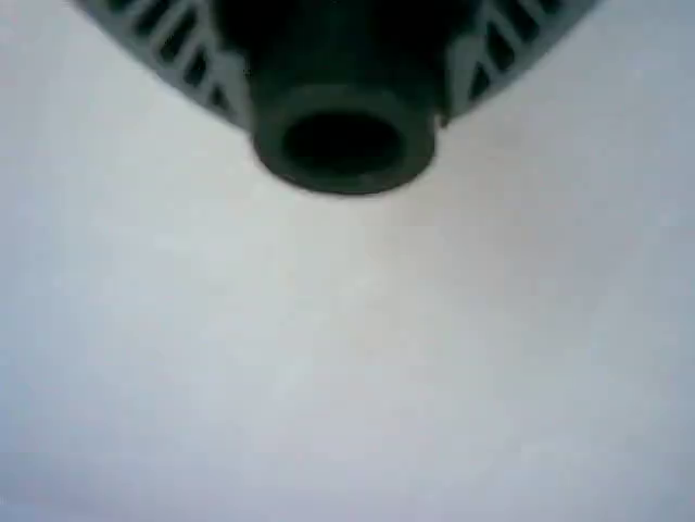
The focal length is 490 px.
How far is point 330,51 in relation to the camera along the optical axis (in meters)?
0.070

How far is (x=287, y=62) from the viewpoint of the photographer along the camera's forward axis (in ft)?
0.234

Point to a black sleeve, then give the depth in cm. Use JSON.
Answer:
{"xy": [342, 135], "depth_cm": 8.8}

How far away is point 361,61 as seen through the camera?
6.9 centimetres

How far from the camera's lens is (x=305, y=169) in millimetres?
85

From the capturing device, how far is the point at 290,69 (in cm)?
7.1

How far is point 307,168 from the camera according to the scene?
0.085 metres

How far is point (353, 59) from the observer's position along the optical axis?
0.227 feet

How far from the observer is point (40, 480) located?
0.217 meters

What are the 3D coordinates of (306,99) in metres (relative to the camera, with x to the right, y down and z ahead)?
(-0.008, -0.023, 0.070)
